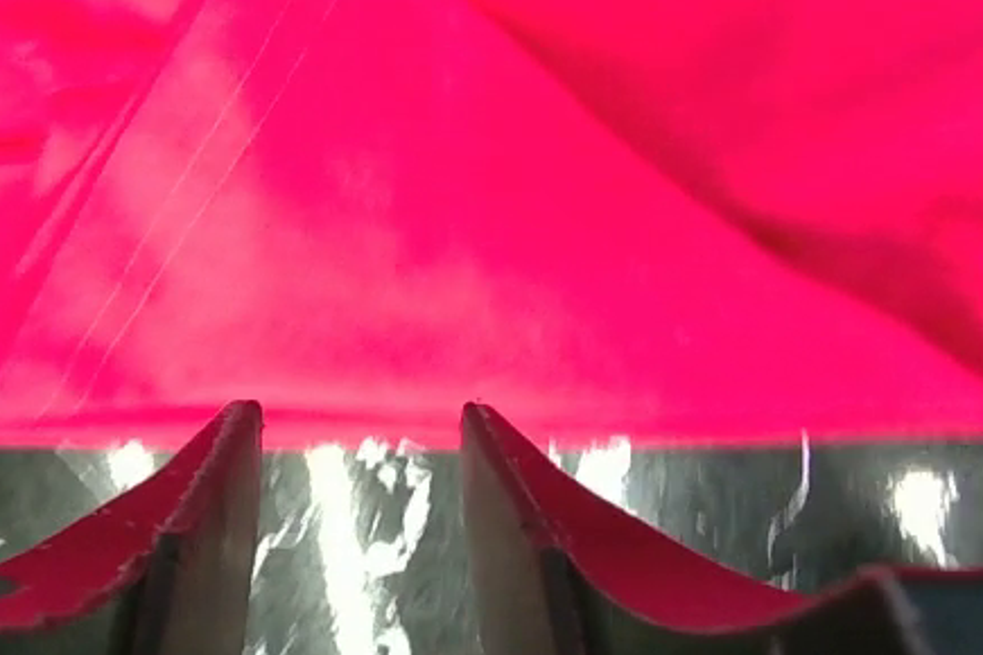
In which lateral direction, left or right, does the red cloth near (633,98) sit relative to the gripper? Format: JSON
Answer: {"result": "right"}
Question for the scene: gripper goes 39 mm ahead in its facing direction — is the red cloth still beyond it? Format: JSON
Answer: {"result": true}
